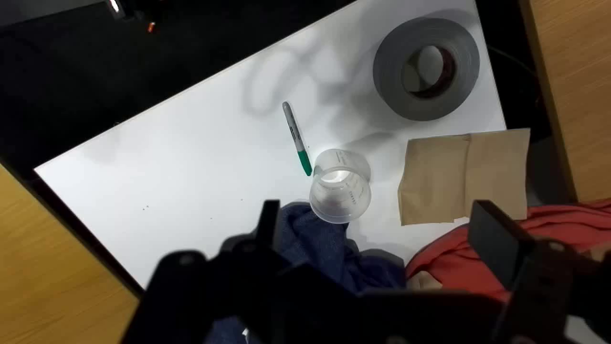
closer one? the surface at x=384, y=196 / the surface at x=422, y=59
A) the surface at x=422, y=59
B) the surface at x=384, y=196
A
Depth reading at the surface at x=547, y=198?
A) 77.7 cm
B) 117.3 cm
C) 51.4 cm
D) 177.2 cm
A
I want to know how far the surface at x=496, y=150 is from the camera.
A) 63.0 cm
B) 29.0 cm
A
Looking at this photo, what's the depth of the surface at x=321, y=113?
A) 95.3 cm
B) 58.7 cm
C) 154.8 cm
D) 251.2 cm
B
